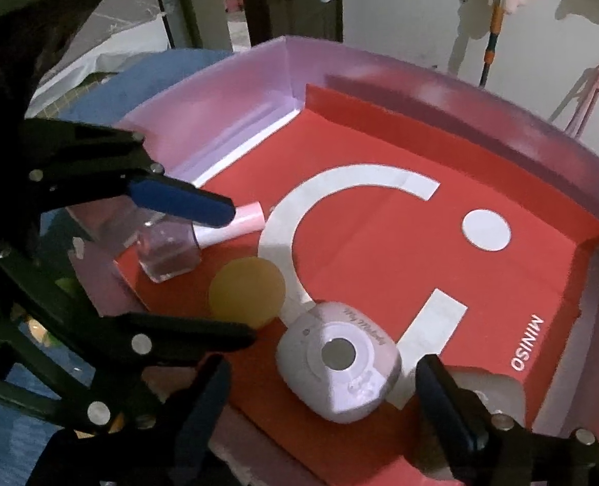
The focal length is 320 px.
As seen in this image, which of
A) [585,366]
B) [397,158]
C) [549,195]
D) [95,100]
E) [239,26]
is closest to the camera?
[585,366]

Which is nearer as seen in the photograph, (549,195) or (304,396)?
(304,396)

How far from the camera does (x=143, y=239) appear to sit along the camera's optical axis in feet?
0.57

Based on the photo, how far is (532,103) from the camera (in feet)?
2.76

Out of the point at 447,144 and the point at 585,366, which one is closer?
the point at 585,366

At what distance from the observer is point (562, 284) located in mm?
139

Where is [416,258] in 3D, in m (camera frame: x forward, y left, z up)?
(0.169, -0.066, -0.008)

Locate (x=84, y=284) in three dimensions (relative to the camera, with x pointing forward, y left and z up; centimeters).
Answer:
(13.5, 11.3, -1.8)

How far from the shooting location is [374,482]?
0.10m

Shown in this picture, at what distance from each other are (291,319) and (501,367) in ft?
0.37

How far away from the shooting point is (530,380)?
0.379 ft

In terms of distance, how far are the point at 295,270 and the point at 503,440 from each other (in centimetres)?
13.4

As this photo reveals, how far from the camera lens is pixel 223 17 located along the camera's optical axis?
6.251 ft

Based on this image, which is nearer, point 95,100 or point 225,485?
point 225,485

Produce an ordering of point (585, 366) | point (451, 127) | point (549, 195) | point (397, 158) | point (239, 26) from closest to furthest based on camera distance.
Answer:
1. point (585, 366)
2. point (549, 195)
3. point (451, 127)
4. point (397, 158)
5. point (239, 26)

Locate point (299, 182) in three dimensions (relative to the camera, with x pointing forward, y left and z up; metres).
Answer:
(0.214, 0.000, 0.042)

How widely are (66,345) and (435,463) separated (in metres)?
0.14

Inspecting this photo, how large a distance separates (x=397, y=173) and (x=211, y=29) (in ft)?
8.00

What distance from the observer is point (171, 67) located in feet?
1.39

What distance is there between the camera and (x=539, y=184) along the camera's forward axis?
15.6cm

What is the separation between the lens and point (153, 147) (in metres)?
0.21

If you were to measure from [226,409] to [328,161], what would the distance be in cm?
17.4

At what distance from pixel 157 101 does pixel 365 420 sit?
0.765ft
